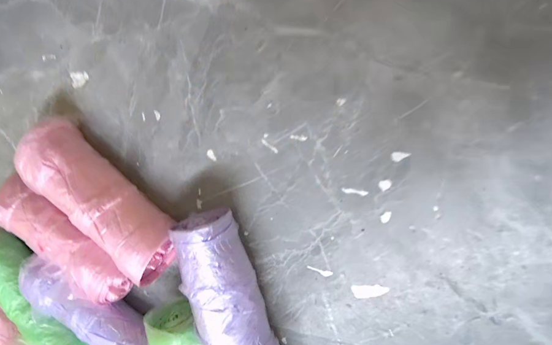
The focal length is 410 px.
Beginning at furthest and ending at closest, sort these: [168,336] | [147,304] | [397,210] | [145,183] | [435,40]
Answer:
[147,304], [145,183], [168,336], [397,210], [435,40]

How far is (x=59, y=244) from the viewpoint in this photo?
9.23 inches

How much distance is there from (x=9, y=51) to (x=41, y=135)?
7.5 cm

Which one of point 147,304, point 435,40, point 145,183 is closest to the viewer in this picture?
point 435,40

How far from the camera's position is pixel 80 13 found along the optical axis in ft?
0.723

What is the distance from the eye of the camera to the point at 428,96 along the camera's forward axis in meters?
0.165

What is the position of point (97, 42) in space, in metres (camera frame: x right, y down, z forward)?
(-0.098, -0.066, 0.221)

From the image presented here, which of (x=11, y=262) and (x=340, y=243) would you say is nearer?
(x=340, y=243)

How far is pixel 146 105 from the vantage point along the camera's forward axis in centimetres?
21.9

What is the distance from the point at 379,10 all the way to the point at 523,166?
7.4 centimetres

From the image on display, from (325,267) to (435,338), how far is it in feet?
0.177

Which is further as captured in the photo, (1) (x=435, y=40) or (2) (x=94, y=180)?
(2) (x=94, y=180)

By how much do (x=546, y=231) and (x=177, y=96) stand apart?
16.5cm

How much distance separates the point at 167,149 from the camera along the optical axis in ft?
0.726

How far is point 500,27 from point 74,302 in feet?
0.827

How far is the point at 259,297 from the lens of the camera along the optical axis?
20.6 centimetres

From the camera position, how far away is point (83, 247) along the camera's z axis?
23.0 centimetres

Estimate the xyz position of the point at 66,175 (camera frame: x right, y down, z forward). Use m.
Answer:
(-0.115, 0.002, 0.216)

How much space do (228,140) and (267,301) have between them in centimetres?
8.3

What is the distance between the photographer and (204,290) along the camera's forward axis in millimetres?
191

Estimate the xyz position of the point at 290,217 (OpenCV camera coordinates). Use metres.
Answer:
(0.006, 0.021, 0.202)

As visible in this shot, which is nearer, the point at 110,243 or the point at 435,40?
the point at 435,40

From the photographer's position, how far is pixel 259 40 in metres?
0.185
